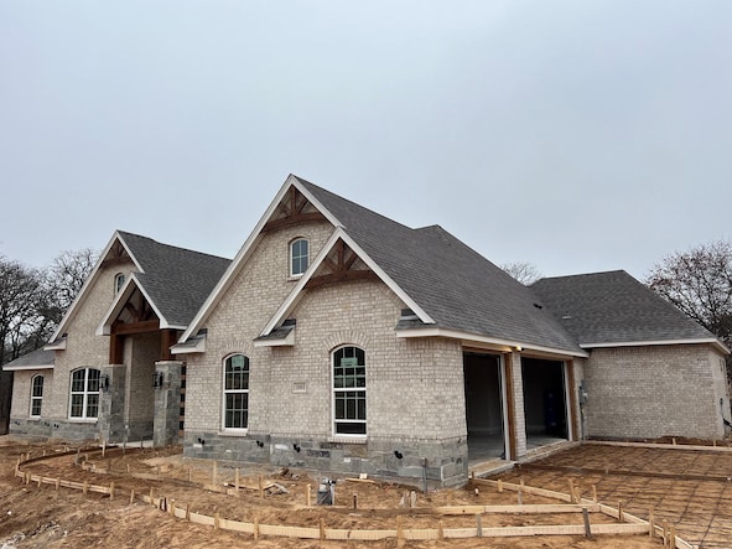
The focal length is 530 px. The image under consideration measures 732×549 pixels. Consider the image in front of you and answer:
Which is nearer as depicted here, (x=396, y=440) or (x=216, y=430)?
(x=396, y=440)

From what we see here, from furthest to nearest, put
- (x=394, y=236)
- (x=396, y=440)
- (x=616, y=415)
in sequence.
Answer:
1. (x=616, y=415)
2. (x=394, y=236)
3. (x=396, y=440)

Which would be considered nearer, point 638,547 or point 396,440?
point 638,547

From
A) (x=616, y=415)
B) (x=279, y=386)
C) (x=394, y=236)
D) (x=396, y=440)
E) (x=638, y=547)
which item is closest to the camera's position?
(x=638, y=547)

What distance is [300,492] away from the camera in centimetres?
1051

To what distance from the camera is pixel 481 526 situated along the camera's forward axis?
24.1ft

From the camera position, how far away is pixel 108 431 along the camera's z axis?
19.0 metres

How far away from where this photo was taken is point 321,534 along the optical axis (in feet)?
24.2

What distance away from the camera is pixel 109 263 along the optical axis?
21.6 metres

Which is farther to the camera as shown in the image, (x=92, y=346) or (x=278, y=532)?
(x=92, y=346)

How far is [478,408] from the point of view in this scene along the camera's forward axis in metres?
21.8

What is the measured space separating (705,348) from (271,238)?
15359 millimetres

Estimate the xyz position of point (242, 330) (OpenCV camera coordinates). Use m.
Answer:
(-3.45, 1.55, 14.61)

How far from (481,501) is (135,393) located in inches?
585

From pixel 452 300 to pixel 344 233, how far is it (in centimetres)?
310

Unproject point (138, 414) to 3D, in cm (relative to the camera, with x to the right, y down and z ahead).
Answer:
(-857, 527, 1967)

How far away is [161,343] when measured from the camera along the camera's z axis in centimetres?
1963

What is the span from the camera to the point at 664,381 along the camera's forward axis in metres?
19.0

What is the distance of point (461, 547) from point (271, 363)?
740 centimetres

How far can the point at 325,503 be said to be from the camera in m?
9.09

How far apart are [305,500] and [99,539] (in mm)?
3472

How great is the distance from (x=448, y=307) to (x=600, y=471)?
519cm

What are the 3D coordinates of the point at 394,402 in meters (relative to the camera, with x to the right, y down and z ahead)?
(0.60, 2.69, 11.11)
